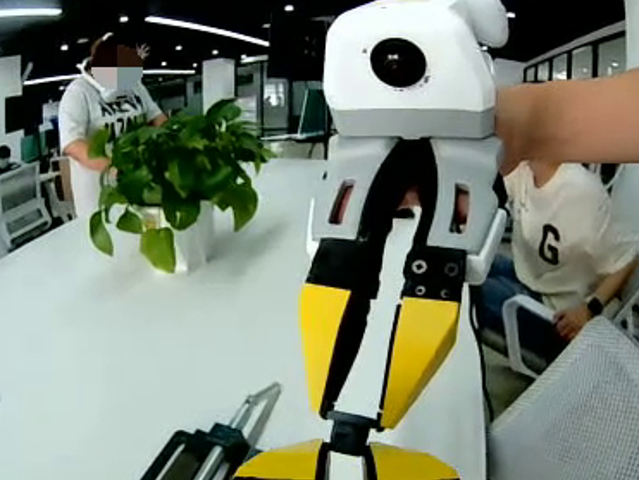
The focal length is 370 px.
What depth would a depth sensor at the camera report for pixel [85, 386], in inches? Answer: Pixel [85, 386] sits about 14 inches away.
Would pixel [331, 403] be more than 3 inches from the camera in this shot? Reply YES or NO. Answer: YES
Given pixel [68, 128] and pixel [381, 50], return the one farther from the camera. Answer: The farther one is pixel [68, 128].
